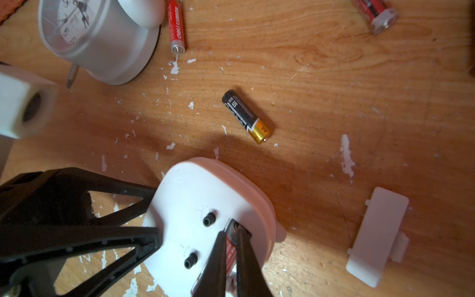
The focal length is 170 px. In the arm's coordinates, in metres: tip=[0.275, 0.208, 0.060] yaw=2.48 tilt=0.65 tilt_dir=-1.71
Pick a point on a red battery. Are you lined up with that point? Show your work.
Red battery: at (230, 253)
Going straight down, the gripper lands at: (233, 239)
Error right in the picture ≈ 0.001 m
Error up in the picture ≈ -0.004 m
Picture right, in the arm's axes = (cos(yaw), sin(yaw)) = (cos(2.48), sin(2.48)) = (-0.789, 0.614)
Picture up, in the arm's axes = (-sin(yaw), cos(yaw)) = (-0.614, -0.789)
Move = error right × picture right + error up × picture up = 0.001 × (-0.789, 0.614) + (-0.004) × (-0.614, -0.789) = (0.002, 0.004) m
New position = tip + move = (0.275, 0.208) + (0.002, 0.004) = (0.277, 0.212) m
Length of the move = √(0.002² + 0.004²) = 0.004 m
Lined up (within 0.02 m)? 0.004 < 0.02, so yes
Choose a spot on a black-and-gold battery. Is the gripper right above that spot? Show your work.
Black-and-gold battery: at (245, 115)
Going straight down, the gripper lands at: (233, 239)
Error right in the picture ≈ -0.002 m
Error up in the picture ≈ 0.074 m
Picture right, in the arm's axes = (cos(yaw), sin(yaw)) = (cos(2.48), sin(2.48)) = (-0.789, 0.614)
Picture up, in the arm's axes = (-sin(yaw), cos(yaw)) = (-0.614, -0.789)
Move = error right × picture right + error up × picture up = -0.002 × (-0.789, 0.614) + 0.074 × (-0.614, -0.789) = (-0.044, -0.060) m
New position = tip + move = (0.275, 0.208) + (-0.044, -0.060) = (0.231, 0.148) m
Length of the move = √((-0.044)² + (-0.060)²) = 0.074 m
Lined up (within 0.02 m)? 0.074 ≥ 0.02, so no
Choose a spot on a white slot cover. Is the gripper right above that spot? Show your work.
White slot cover: at (378, 239)
Going straight down, the gripper lands at: (233, 239)
Error right in the picture ≈ 0.083 m
Error up in the picture ≈ -0.005 m
Picture right, in the arm's axes = (cos(yaw), sin(yaw)) = (cos(2.48), sin(2.48)) = (-0.789, 0.614)
Picture up, in the arm's axes = (-sin(yaw), cos(yaw)) = (-0.614, -0.789)
Move = error right × picture right + error up × picture up = 0.083 × (-0.789, 0.614) + (-0.005) × (-0.614, -0.789) = (-0.062, 0.055) m
New position = tip + move = (0.275, 0.208) + (-0.062, 0.055) = (0.213, 0.263) m
Length of the move = √((-0.062)² + 0.055²) = 0.083 m
Lined up (within 0.02 m)? 0.083 ≥ 0.02, so no
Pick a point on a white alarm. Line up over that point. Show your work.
White alarm: at (195, 195)
Going straight down, the gripper lands at: (233, 239)
Error right in the picture ≈ -0.029 m
Error up in the picture ≈ 0.019 m
Picture right, in the arm's axes = (cos(yaw), sin(yaw)) = (cos(2.48), sin(2.48)) = (-0.789, 0.614)
Picture up, in the arm's axes = (-sin(yaw), cos(yaw)) = (-0.614, -0.789)
Move = error right × picture right + error up × picture up = -0.029 × (-0.789, 0.614) + 0.019 × (-0.614, -0.789) = (0.011, -0.033) m
New position = tip + move = (0.275, 0.208) + (0.011, -0.033) = (0.286, 0.175) m
Length of the move = √(0.011² + (-0.033)²) = 0.035 m
Lined up already (within 0.02 m)? 0.035 ≥ 0.02, so no
